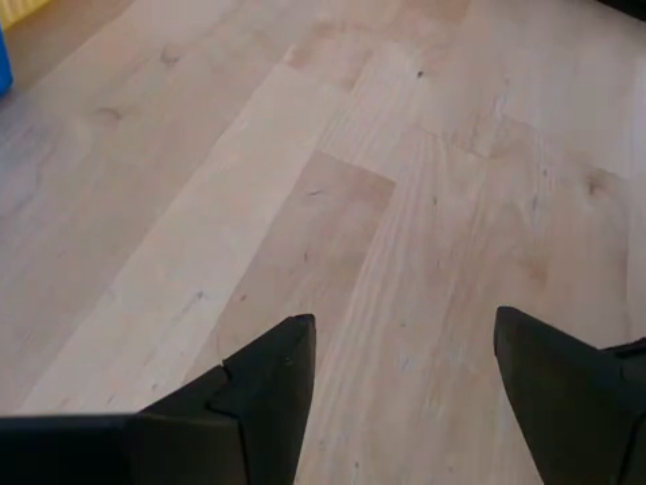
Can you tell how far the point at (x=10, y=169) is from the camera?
about 0.208 m
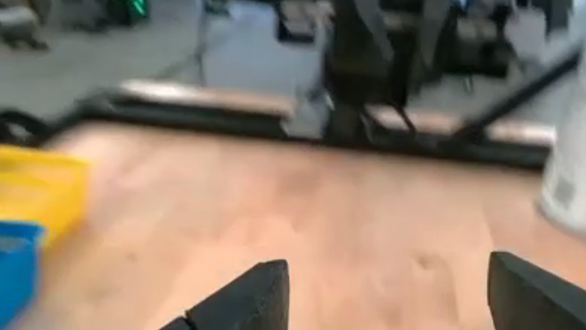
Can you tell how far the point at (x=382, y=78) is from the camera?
about 0.627 m
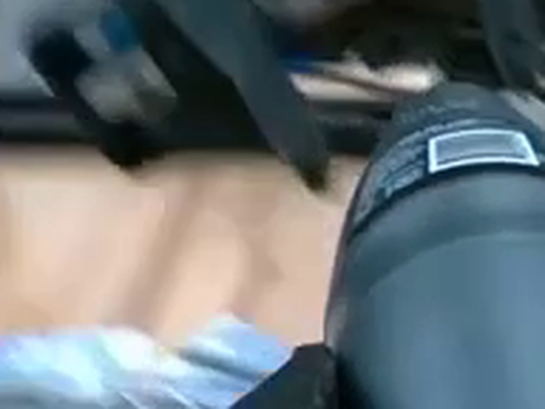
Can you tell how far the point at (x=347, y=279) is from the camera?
about 0.112 m
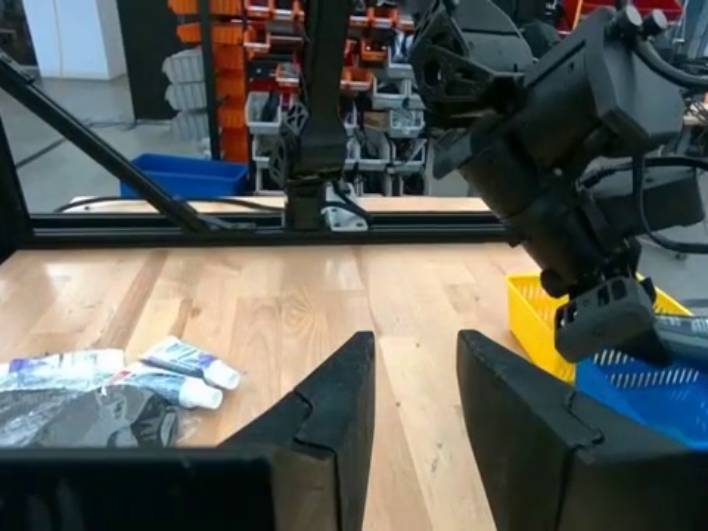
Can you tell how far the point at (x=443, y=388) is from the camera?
about 0.411 m
